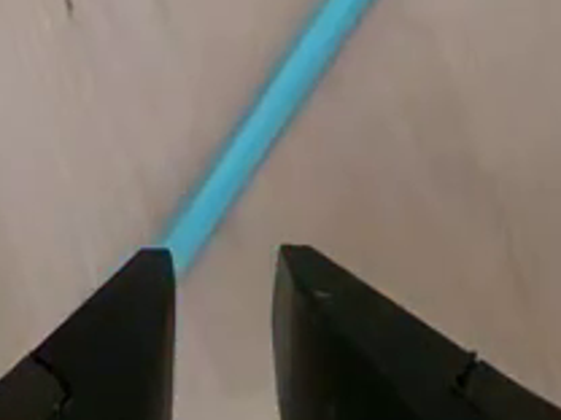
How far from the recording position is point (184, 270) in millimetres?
173

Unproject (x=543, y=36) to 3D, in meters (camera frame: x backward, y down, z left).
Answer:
(-0.163, -0.032, -0.047)

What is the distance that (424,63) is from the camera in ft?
0.545

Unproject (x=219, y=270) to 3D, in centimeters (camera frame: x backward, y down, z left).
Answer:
(-17.3, 1.2, 1.2)

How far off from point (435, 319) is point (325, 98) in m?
0.046

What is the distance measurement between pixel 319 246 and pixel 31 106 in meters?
0.065

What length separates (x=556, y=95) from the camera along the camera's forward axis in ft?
0.538

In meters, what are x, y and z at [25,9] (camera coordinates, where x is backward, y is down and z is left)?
(-0.175, -0.042, 0.053)

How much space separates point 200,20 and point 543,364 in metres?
0.090

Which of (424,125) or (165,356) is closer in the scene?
(165,356)

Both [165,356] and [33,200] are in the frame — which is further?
[33,200]

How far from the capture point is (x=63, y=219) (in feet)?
0.578

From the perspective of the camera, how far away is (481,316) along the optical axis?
16.8cm

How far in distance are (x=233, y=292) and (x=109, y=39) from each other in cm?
5.6

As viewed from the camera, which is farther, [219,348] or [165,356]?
[219,348]

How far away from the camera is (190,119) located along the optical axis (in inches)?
6.76

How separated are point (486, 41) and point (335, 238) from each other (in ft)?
0.149

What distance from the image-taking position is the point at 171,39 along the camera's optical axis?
0.171 metres

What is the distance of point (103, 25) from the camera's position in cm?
17.3

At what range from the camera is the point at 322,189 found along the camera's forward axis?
170 mm
